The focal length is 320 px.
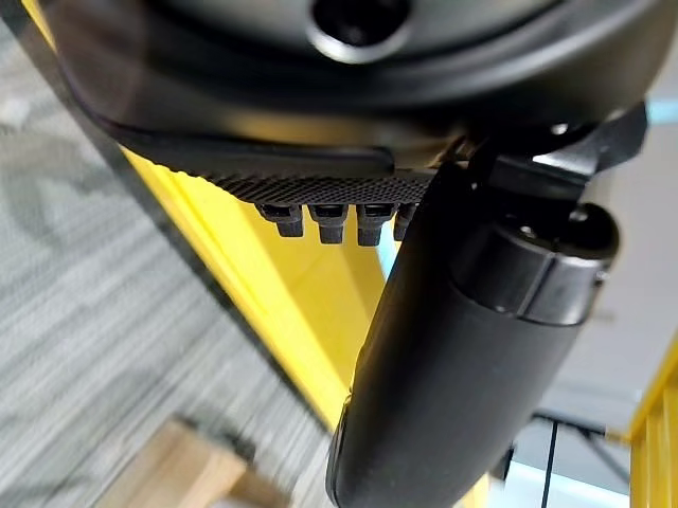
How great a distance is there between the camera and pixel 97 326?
24.49 inches

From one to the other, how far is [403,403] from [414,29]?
0.068 meters

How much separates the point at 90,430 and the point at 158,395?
13.1 centimetres

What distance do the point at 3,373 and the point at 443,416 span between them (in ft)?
2.464

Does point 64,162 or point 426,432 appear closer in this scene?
point 426,432

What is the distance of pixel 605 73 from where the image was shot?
0.044m

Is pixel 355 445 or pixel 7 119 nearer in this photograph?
pixel 355 445

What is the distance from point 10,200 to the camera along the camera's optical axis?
1.659 ft

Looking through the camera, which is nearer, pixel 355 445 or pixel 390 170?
pixel 390 170

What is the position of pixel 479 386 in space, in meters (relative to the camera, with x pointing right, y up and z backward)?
(0.025, -0.023, -0.064)

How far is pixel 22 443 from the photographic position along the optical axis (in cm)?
53.8

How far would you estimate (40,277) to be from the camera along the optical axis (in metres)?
0.547

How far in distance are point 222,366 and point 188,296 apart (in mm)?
230

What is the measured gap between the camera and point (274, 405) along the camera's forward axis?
1.091 m

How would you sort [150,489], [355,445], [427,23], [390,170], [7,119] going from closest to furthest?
1. [427,23]
2. [390,170]
3. [355,445]
4. [7,119]
5. [150,489]

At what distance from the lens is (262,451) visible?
3.498ft

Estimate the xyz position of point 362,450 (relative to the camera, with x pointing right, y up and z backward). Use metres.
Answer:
(0.003, -0.046, -0.081)

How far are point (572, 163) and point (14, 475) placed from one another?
86.0 cm

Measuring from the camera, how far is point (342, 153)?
6.0cm

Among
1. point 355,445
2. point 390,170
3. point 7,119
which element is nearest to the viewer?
point 390,170

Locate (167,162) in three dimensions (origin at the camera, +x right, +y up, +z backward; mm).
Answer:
(-37, 21, -64)

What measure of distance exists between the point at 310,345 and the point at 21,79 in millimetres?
766

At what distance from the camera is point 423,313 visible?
63mm
